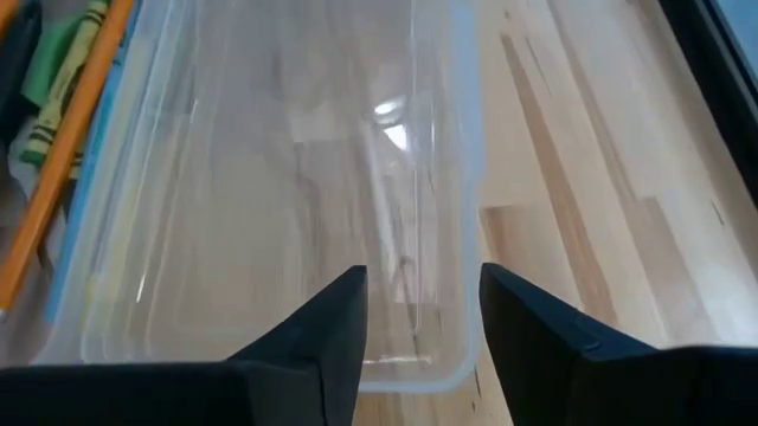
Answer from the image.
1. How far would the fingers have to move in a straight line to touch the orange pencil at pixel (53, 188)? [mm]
From the end effector fingertips to the orange pencil at pixel (53, 188) it is 149mm.
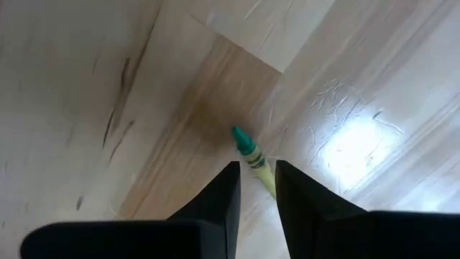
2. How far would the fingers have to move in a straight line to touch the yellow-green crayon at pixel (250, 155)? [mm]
From the end effector fingertips to the yellow-green crayon at pixel (250, 155) it is 7mm.
